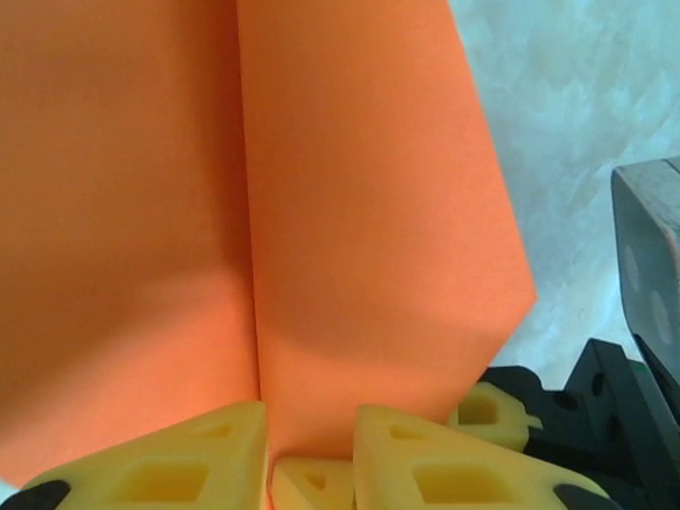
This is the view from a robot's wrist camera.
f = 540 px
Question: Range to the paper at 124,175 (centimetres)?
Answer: Approx. 9.0 cm.

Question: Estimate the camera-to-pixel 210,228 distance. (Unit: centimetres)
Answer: Approx. 10.5 cm.

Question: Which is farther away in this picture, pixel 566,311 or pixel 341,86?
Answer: Pixel 566,311.

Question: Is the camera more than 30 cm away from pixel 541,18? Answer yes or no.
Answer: No.

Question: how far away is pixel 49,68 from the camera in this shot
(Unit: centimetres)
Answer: Approx. 7.8 cm.

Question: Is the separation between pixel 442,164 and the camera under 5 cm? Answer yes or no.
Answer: No.

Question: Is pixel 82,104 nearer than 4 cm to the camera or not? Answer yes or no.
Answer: No.

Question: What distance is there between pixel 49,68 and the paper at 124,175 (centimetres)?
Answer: Approx. 2.0 cm.

